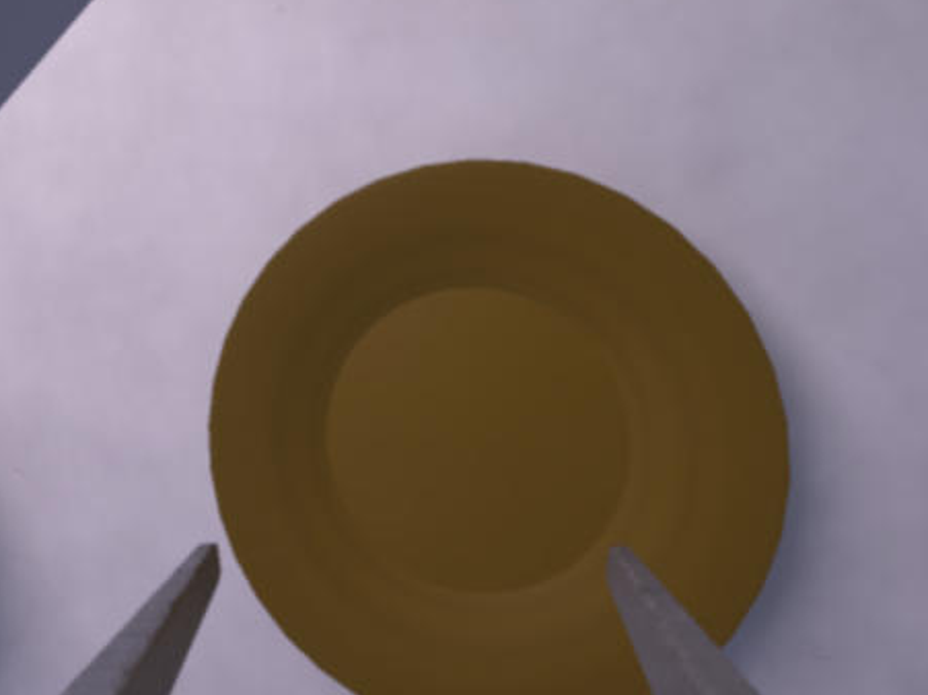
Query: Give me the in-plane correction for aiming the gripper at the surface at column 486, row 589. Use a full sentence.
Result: The sideways and vertical offset from the gripper's axis to the surface at column 486, row 589 is 2.6 cm to the right and 7.6 cm down.
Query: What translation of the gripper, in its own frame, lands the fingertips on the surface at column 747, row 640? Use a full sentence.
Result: The displacement from the fingertips to the surface at column 747, row 640 in the end-effector frame is 11.4 cm to the right, 7.9 cm down and 5.3 cm forward.
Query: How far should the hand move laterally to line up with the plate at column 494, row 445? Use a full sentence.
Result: The off-center distance of the plate from the gripper centerline is 2.9 cm to the right.
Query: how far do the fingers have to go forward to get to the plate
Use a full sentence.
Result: Projected onto the approach axis, the distance from the fingertips to the plate comes to 8.7 cm.
